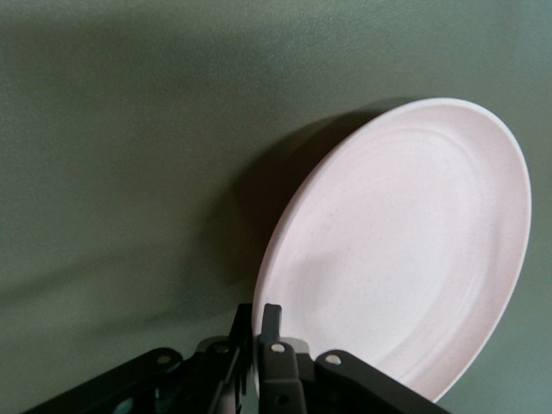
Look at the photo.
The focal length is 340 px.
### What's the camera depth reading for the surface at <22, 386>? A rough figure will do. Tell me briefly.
Somewhere near 13 cm.

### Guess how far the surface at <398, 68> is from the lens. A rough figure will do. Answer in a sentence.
The surface at <398, 68> sits about 16 cm away.

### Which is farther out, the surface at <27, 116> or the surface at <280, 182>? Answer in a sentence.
The surface at <280, 182> lies farther out.

